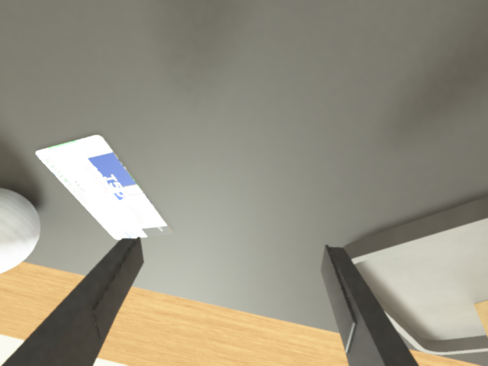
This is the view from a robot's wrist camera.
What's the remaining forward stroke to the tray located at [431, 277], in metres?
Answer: 0.040
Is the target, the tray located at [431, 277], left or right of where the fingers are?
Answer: right
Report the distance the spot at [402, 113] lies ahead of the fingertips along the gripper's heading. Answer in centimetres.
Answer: 1.9
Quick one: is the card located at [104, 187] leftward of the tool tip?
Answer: yes
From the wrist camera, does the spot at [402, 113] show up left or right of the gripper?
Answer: right
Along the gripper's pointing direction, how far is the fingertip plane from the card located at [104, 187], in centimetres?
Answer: 6.0
